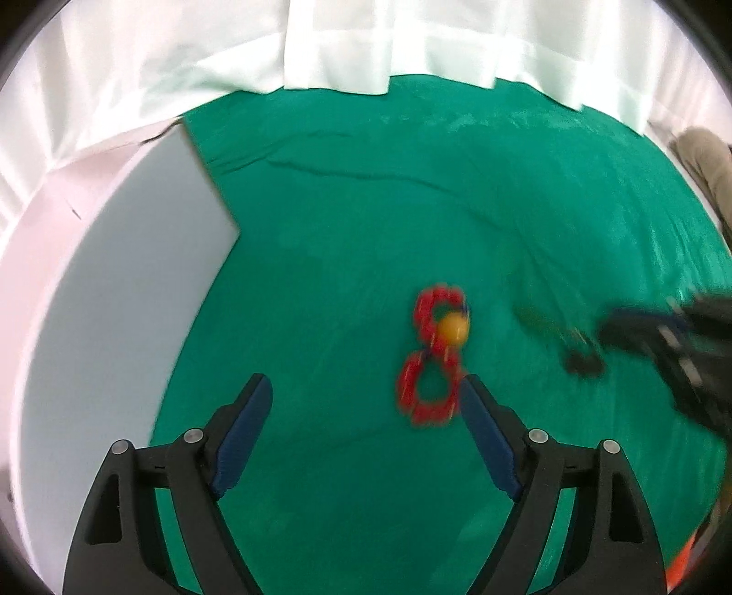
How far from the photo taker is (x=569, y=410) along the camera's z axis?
0.381 feet

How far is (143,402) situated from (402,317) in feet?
0.54

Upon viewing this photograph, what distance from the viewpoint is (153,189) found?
4.31 inches

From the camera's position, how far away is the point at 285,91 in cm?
29.5

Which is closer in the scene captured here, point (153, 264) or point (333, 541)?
point (333, 541)

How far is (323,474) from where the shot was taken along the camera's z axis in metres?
0.12

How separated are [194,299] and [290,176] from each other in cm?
12.0

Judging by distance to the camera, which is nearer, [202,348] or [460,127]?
[202,348]

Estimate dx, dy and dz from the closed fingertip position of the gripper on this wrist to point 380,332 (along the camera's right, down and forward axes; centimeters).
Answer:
(0.9, -1.9, 1.5)

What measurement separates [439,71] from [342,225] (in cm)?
33.0

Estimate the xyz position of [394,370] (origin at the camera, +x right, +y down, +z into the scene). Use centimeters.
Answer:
(1.6, 3.3, 13.6)

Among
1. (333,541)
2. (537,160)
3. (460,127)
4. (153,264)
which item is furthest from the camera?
(460,127)

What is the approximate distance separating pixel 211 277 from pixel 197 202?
0.181 feet

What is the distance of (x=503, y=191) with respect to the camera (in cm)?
18.4

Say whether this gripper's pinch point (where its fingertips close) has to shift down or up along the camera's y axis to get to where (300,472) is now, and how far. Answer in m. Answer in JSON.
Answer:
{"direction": "down", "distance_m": 0.048}

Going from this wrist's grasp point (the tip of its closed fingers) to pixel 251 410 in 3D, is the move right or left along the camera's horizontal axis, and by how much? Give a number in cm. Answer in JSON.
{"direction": "left", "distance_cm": 3.8}

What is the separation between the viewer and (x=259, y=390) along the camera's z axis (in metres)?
0.10

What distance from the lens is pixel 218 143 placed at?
0.25m

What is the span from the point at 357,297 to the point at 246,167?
0.553 ft

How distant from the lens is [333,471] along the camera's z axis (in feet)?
0.38

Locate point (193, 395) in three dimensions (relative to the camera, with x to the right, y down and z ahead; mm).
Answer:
(-98, 54, 136)

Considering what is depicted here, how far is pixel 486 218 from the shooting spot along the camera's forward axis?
0.17 m

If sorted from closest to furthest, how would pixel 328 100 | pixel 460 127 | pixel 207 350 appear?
pixel 207 350
pixel 460 127
pixel 328 100

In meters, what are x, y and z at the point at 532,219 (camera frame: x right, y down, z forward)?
(0.123, -0.060, 0.172)

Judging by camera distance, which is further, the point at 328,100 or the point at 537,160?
the point at 328,100

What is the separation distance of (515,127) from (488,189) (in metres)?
0.13

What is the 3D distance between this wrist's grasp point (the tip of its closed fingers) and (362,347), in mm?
17
